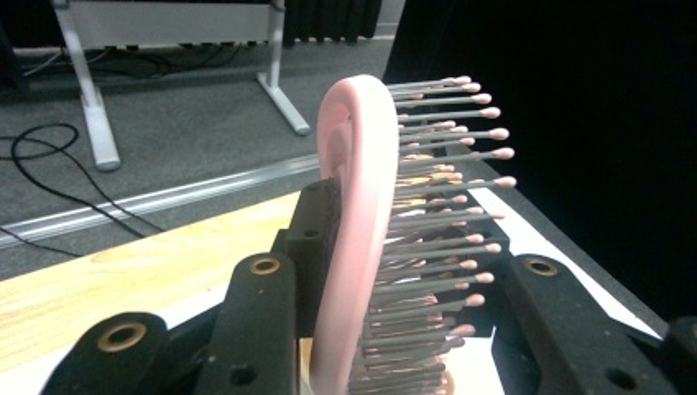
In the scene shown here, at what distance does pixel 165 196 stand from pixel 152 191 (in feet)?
0.156

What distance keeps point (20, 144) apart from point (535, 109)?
1623 millimetres

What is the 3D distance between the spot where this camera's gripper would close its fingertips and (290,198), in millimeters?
354

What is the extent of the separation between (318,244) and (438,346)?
0.121 ft

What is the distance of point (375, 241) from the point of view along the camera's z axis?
0.061m

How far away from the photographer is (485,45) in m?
1.001

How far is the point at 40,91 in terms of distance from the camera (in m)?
1.407

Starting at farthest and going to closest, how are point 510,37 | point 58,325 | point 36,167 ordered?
point 36,167 → point 510,37 → point 58,325

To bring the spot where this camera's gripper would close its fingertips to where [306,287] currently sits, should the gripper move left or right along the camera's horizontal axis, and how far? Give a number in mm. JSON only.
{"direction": "left", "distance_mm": 19}

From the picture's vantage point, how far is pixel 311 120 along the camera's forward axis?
1.671 metres

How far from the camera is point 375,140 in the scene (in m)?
0.064

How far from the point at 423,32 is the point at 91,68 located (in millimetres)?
1433

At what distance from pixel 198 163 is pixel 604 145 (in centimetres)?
124.6

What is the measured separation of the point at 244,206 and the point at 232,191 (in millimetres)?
79

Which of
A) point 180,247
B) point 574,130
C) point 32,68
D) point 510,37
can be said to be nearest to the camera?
point 180,247

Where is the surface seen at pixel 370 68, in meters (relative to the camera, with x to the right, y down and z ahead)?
(0.137, -0.805, 2.215)

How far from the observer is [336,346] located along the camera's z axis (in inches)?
2.54

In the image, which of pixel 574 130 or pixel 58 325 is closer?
pixel 58 325

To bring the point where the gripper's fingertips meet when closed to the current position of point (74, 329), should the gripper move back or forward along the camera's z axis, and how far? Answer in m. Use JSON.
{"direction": "forward", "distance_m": 0.182}

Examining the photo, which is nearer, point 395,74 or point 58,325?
point 58,325

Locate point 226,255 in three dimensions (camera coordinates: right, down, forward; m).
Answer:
(-0.129, 0.061, 0.376)

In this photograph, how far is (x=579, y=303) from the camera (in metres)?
0.062

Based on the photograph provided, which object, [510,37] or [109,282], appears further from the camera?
[510,37]

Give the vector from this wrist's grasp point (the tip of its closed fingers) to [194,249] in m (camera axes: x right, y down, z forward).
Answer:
(-0.171, 0.047, 0.260)

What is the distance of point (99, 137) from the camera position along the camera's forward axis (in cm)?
124.6

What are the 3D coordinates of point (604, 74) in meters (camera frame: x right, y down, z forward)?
(0.541, -0.260, 0.749)

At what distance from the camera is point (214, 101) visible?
1.618 m
